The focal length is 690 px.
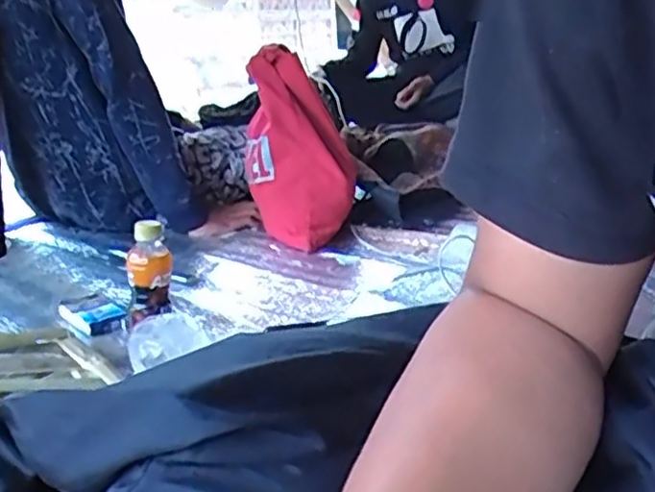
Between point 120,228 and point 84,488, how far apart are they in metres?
1.015

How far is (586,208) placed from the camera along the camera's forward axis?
11.73 inches

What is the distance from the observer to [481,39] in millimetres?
313

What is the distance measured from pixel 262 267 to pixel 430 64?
4.333 feet

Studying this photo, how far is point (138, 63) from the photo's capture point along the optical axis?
1101mm

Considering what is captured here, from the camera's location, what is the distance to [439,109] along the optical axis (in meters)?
2.099

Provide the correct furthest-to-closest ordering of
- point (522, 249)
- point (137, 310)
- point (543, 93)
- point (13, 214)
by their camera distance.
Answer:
point (13, 214) → point (137, 310) → point (522, 249) → point (543, 93)

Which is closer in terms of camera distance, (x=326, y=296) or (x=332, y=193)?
(x=326, y=296)

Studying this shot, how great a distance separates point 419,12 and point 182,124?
0.922m

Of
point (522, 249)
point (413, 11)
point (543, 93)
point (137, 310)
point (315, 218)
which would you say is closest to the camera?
point (543, 93)

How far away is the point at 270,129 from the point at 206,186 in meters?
0.194

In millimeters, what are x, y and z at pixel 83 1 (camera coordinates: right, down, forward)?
(-363, -363, 1023)

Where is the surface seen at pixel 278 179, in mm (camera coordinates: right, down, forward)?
(-86, -116, 1194)

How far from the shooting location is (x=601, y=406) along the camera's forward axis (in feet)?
1.078

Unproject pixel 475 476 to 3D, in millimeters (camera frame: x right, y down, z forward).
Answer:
(58, 89, 267)

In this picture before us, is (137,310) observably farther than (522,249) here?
Yes

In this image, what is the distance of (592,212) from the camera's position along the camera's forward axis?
298 mm

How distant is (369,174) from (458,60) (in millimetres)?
1070

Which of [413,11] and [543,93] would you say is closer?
[543,93]

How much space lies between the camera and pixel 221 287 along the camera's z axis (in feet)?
3.382

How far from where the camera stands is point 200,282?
1.041 meters

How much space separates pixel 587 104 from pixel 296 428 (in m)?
0.183

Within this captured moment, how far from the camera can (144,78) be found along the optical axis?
112.1 centimetres
